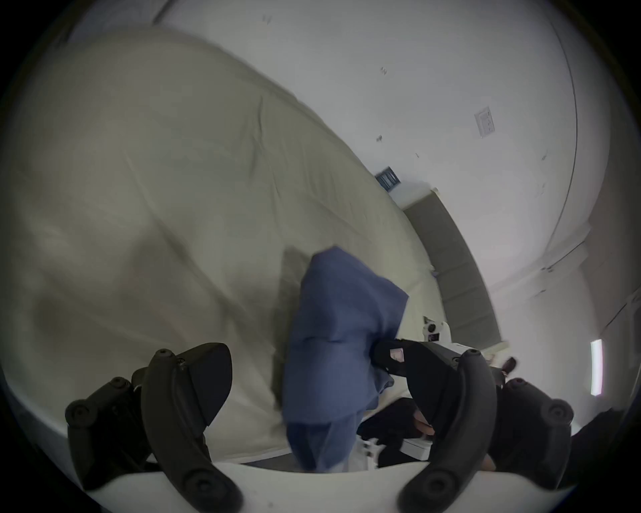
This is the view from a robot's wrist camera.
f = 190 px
1. Depth to the spot at pixel 334,99, please.
79.0cm.
2. Measure how far the spot at pixel 242,299 and the spot at pixel 334,99 are from each other.
110.9cm.
3. I need to know which is nearer the camera, the spot at pixel 401,384 or the spot at pixel 455,120.
The spot at pixel 401,384.
4. Estimate the camera's range to the spot at pixel 246,115.
26.7cm.
